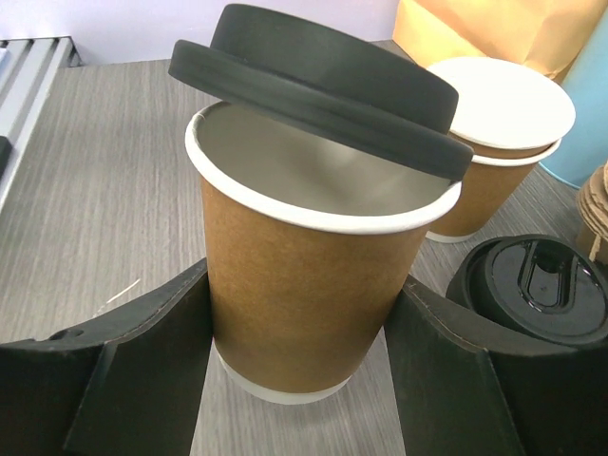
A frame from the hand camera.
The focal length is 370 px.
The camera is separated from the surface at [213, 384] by 8.3 in.
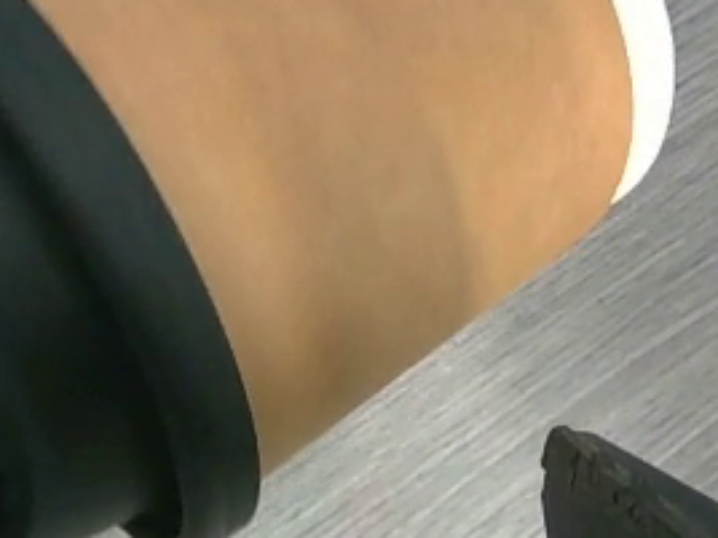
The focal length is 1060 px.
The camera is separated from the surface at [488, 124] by 5.1 in.
